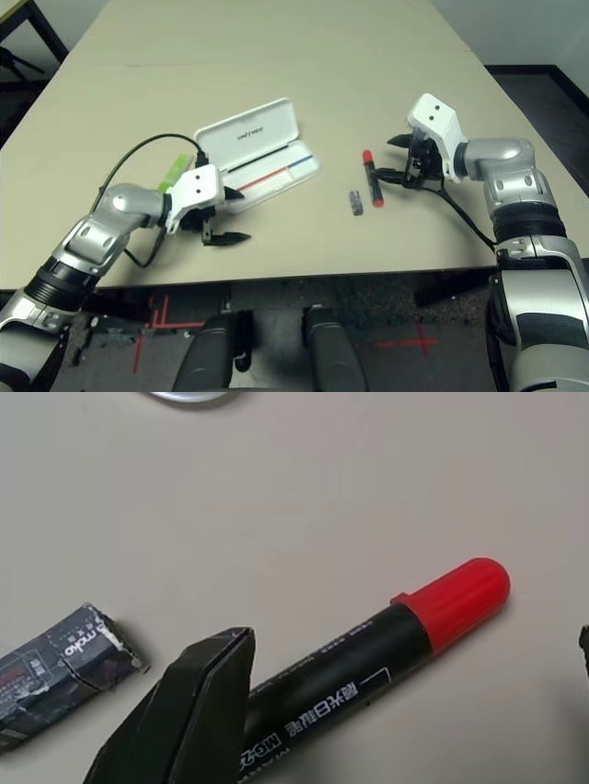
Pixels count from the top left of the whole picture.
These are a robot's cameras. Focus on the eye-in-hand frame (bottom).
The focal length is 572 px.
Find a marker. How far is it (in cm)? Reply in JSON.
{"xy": [367, 668], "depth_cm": 15.0}
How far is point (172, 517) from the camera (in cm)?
16.8
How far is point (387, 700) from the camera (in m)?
0.163
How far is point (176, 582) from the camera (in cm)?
16.2
